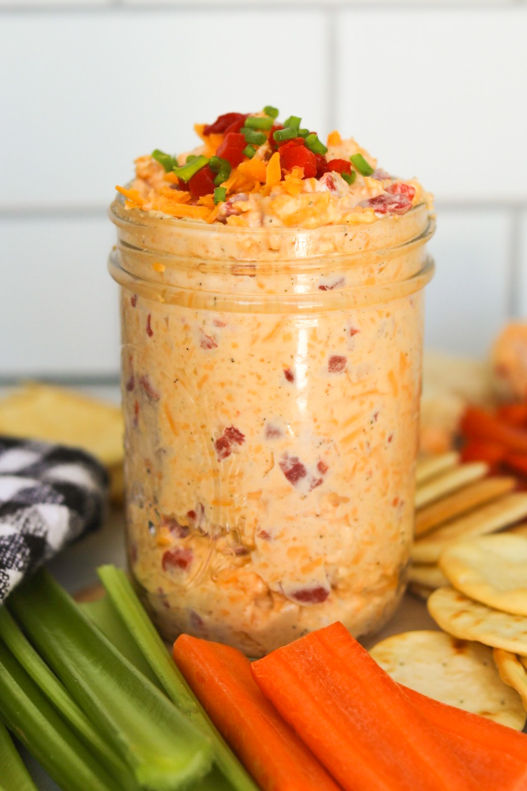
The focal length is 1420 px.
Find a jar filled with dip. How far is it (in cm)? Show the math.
Position in the image: (268, 380)
Edges: (264, 654), (268, 111)
Apparent size = sqrt((268 - 264)^2 + (654 - 111)^2) = 543 px
Physical size: about 13.6 cm
Depth = focal length * physical size / apparent size = 1420 * 13.6 / 543 = 35.6 cm
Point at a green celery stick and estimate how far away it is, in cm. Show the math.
Position in the image: (118, 634)
Edges: (92, 601), (163, 691)
Apparent size = sqrt((163 - 92)^2 + (691 - 601)^2) = 115 px
Physical size: about 3.0 cm
Depth = focal length * physical size / apparent size = 1420 * 3.0 / 115 = 37.0 cm
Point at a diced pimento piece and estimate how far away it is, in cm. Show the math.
Position in the image: (388, 203)
Edges: (358, 204), (410, 203)
Apparent size = sqrt((410 - 358)^2 + (204 - 203)^2) = 52 px
Physical size: about 1.3 cm
Depth = focal length * physical size / apparent size = 1420 * 1.3 / 52 = 35.5 cm
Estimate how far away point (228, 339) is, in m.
0.345
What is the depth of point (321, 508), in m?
0.360
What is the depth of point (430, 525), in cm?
43.1
